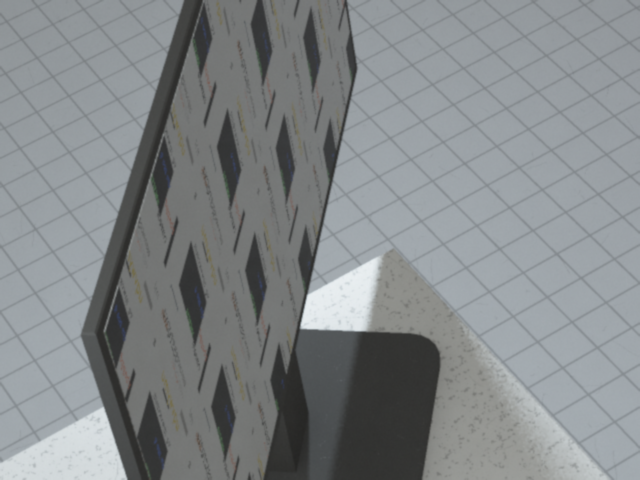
Along the camera's viewing axis, the spot at pixel [277, 104] is one hundred forty centimetres out.
The spot at pixel [277, 104] and the spot at pixel [546, 49] sit about one hundred fifty centimetres from each other.
As the crow flies, the spot at pixel [114, 375] to the spot at pixel [383, 442] is fifty-one centimetres.
For the spot at pixel [279, 397] versus the spot at pixel [546, 49], closer to the camera is the spot at pixel [279, 397].
